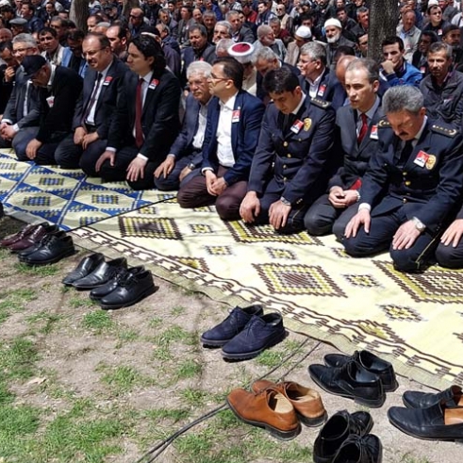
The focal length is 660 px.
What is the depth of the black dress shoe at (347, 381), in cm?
326.2
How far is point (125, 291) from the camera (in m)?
4.28
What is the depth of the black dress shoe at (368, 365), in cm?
332.8
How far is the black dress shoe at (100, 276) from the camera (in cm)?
446.9
